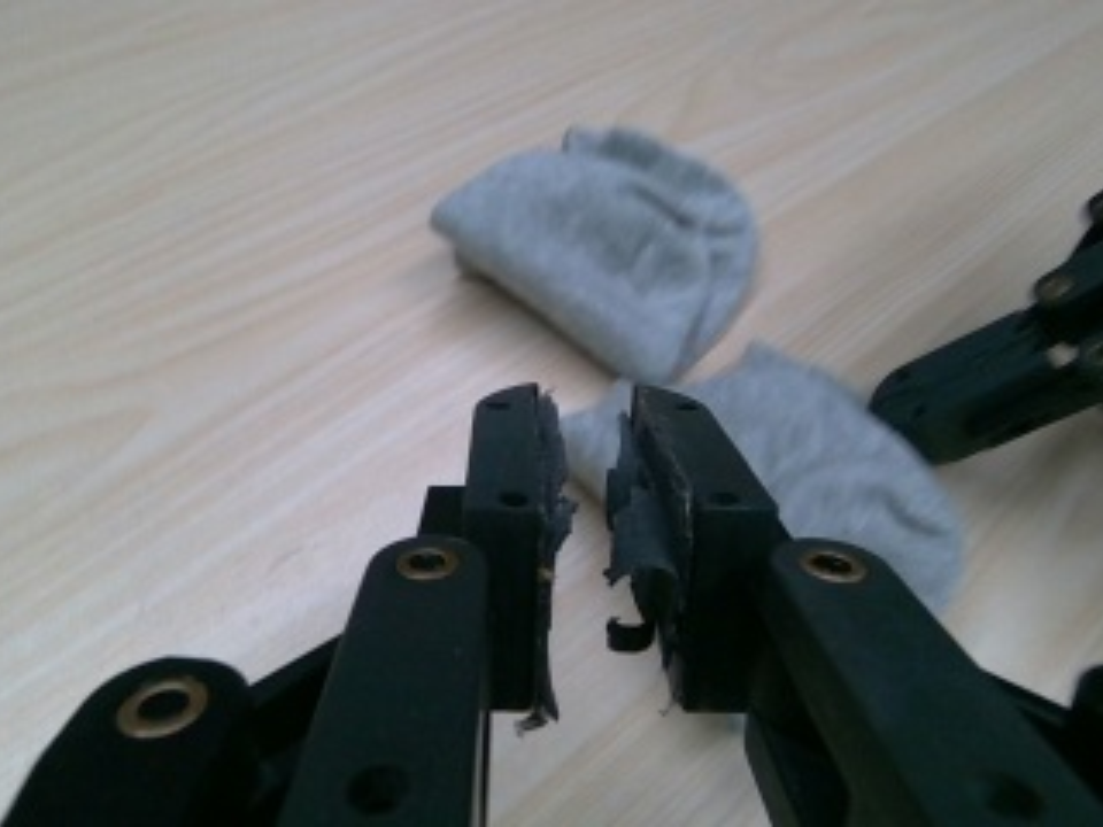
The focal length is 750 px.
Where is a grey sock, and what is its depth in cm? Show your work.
Location: (604, 225)
Endpoints: (510, 159), (730, 320)
Size in the image = √((730 − 510)² + (320 − 159)²) = 273 px
Actual size ≈ 7.8 cm
Depth = focal length × actual size / size in the image = 750 × 7.8 / 273 = 21.4 cm
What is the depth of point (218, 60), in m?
0.302
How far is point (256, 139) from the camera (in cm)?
27.0
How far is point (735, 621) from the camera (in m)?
0.072
